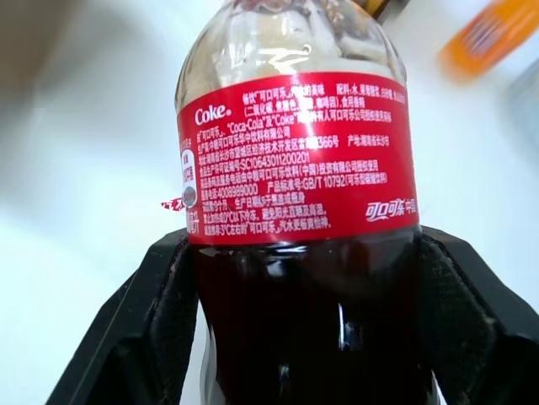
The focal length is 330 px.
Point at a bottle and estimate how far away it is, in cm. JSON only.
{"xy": [304, 228], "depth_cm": 6.4}
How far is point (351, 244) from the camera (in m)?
0.066
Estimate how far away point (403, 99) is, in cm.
7.7
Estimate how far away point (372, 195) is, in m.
0.068
